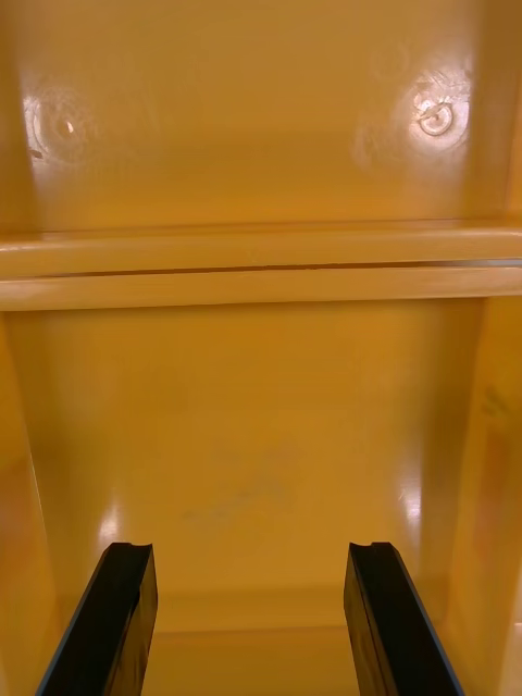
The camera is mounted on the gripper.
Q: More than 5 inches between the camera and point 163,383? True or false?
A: true
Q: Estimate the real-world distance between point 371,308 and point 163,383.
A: Around 5.6 inches.
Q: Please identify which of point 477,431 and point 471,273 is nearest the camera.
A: Point 471,273, I think.
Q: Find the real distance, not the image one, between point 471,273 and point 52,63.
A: They're about 9.5 inches apart.
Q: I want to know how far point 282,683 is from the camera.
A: 11.8 inches or so.
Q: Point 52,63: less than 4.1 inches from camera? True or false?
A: false
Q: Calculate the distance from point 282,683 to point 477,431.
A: approx 8.8 inches
